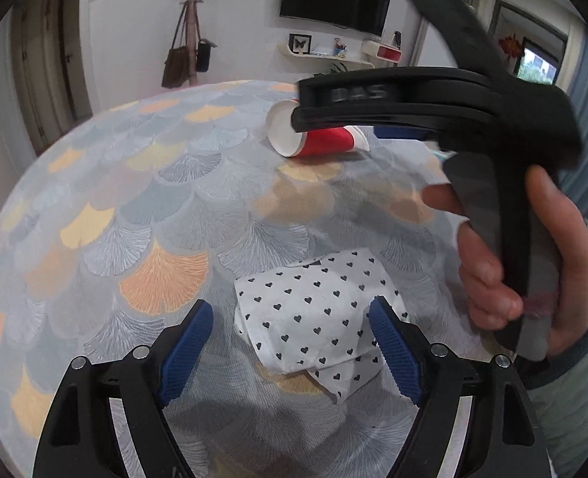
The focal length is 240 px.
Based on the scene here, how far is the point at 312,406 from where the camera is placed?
0.303 ft

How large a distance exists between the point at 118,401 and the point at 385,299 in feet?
0.471

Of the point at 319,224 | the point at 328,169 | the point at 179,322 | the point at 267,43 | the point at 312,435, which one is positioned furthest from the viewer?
the point at 267,43

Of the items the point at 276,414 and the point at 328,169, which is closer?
the point at 276,414

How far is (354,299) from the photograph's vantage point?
0.112 meters

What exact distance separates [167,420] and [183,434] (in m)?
0.010

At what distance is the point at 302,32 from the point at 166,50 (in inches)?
39.76

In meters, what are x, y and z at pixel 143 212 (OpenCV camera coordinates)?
(-0.108, -0.019, 0.150)

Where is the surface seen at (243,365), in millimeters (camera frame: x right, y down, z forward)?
(-23, 59, 101)

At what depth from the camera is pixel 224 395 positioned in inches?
3.56

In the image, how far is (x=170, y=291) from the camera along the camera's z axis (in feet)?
0.393

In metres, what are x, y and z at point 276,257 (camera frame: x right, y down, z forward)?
(-0.010, 0.011, 0.143)

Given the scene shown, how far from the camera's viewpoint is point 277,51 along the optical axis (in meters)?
1.411

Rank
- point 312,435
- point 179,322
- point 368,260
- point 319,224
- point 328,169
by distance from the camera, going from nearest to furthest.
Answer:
point 312,435 < point 179,322 < point 368,260 < point 319,224 < point 328,169

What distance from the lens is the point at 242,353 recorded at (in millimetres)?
104

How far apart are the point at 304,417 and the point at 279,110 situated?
0.221 meters

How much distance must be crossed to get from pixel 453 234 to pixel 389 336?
135mm

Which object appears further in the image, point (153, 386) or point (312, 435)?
point (312, 435)

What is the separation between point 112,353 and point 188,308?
53 millimetres

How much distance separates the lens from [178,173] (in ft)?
0.585

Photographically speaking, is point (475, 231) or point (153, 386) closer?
point (153, 386)

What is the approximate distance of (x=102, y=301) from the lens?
4.20 inches

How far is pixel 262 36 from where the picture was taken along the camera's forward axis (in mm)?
1269
